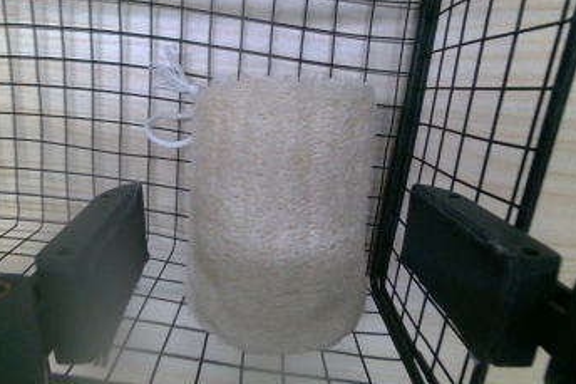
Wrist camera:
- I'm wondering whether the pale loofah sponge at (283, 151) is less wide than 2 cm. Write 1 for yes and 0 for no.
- 0
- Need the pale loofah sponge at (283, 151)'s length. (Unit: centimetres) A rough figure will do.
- It's about 8 cm long.
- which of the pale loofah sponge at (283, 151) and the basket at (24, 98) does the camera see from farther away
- The more distant is the basket.
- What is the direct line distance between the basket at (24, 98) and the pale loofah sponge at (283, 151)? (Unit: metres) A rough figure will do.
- That's roughly 0.13 m.
